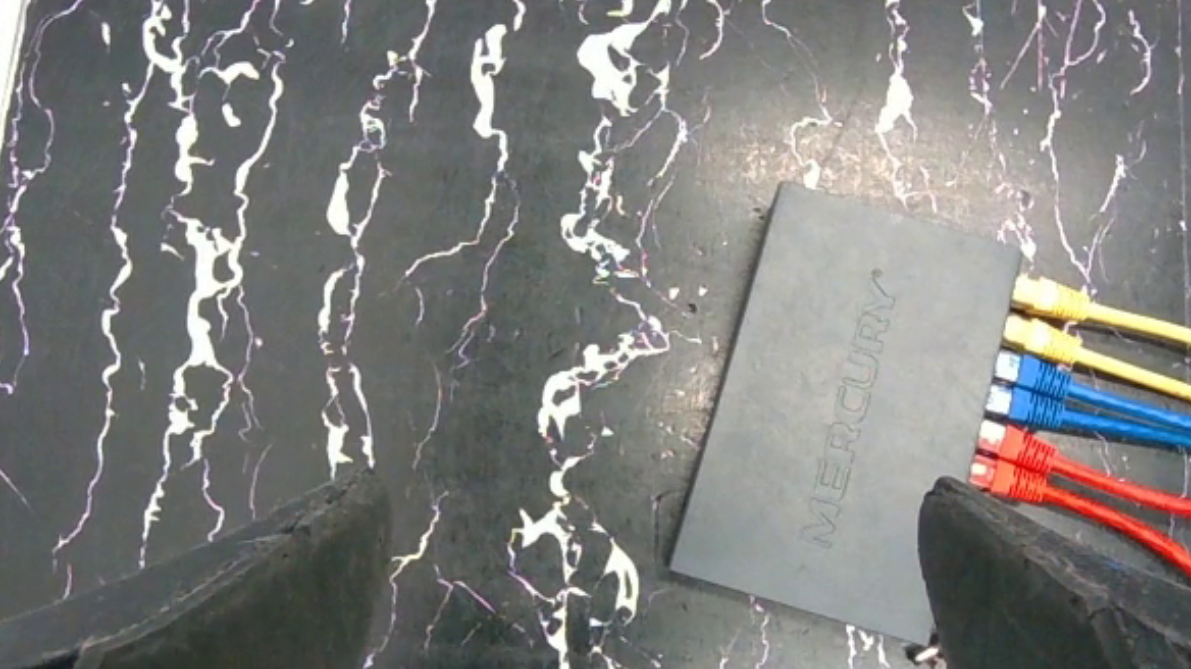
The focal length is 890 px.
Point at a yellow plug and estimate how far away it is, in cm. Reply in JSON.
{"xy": [1047, 298], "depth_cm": 35.1}
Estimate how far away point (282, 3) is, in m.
0.385
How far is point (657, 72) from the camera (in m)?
0.383
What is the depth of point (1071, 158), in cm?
37.9
